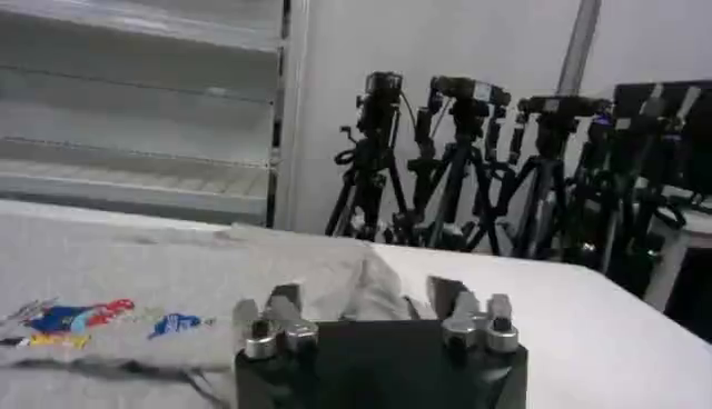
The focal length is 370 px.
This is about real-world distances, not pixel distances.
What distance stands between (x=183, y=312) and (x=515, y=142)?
3.932 ft

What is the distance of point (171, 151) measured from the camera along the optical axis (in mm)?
1176

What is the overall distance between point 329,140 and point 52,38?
34.75 inches

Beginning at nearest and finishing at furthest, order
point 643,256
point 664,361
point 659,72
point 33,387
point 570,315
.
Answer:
point 33,387 < point 664,361 < point 570,315 < point 643,256 < point 659,72

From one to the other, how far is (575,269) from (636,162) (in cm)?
87.1

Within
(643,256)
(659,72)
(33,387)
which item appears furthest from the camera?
(659,72)

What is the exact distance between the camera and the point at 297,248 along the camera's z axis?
0.44 m

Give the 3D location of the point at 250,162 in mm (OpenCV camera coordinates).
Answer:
(-361, -161, 1214)

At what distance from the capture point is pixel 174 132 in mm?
1159

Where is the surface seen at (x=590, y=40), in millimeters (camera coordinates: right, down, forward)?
(928, -690, 1471)

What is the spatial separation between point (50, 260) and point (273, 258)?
0.20 m

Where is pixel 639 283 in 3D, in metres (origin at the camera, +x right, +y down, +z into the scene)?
(0.845, 0.219, 1.104)

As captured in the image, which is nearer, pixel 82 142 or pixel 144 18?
pixel 144 18

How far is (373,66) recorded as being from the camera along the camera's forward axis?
1385 millimetres

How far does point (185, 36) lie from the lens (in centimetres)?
78.5

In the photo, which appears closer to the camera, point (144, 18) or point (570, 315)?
point (570, 315)

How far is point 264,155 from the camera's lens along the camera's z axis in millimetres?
1205

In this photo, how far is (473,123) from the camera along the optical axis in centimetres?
102.4

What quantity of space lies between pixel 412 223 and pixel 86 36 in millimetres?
1094

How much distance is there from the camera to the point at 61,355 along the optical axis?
0.749 ft

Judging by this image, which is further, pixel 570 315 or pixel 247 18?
pixel 247 18

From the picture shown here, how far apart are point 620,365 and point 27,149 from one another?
1.40 m

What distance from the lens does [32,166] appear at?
89.2 centimetres
